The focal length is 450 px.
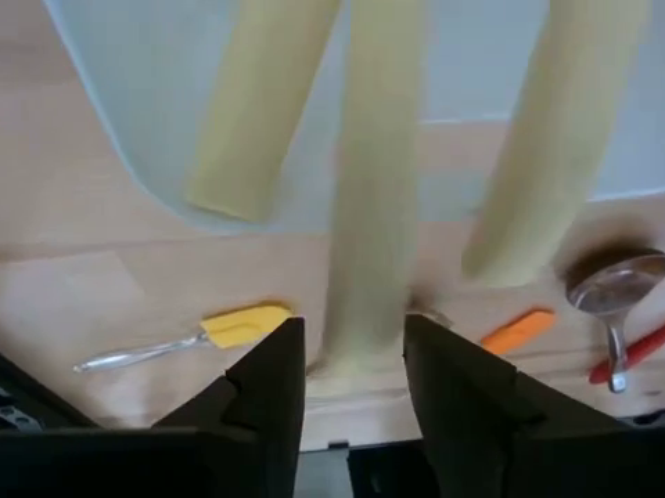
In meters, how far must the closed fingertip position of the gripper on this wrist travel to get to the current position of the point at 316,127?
0.102

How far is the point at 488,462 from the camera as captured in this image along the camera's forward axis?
6.6 centimetres

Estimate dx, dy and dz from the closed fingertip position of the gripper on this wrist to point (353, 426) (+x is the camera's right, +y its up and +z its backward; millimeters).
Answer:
(21, -201, -445)

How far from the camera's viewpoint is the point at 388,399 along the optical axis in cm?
47.3

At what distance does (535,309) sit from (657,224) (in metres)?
0.098

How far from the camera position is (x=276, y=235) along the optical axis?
24.0 cm

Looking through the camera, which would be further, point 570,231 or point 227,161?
point 570,231

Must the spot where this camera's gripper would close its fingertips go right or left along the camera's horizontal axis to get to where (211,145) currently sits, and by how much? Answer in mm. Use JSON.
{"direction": "left", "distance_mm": 29}

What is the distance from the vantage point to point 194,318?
1.000 feet

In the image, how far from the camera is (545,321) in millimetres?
344

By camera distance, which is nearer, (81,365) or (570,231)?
(570,231)

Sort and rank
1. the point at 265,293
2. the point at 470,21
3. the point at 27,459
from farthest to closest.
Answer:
the point at 265,293 > the point at 470,21 > the point at 27,459

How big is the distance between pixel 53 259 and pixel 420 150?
203mm

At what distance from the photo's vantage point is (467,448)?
0.073 m

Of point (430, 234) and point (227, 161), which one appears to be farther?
point (430, 234)

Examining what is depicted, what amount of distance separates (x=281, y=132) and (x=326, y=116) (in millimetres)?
92

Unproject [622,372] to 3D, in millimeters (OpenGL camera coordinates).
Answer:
(254, -109, -402)

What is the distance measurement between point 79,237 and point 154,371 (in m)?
0.184

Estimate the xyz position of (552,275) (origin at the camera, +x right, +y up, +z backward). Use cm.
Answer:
(14.2, -1.8, -29.6)

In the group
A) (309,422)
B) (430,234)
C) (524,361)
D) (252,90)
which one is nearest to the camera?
(252,90)

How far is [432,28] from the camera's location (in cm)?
15.4

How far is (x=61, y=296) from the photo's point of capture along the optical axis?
271 millimetres

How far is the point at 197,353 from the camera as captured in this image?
1.151 feet

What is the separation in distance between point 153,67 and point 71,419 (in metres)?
0.359

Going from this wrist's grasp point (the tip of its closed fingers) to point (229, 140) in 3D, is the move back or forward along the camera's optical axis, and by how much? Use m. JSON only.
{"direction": "back", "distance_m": 0.021}

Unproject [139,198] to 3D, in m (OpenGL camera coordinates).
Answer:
(-0.092, 0.024, -0.208)

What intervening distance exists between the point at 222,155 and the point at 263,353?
0.040 m
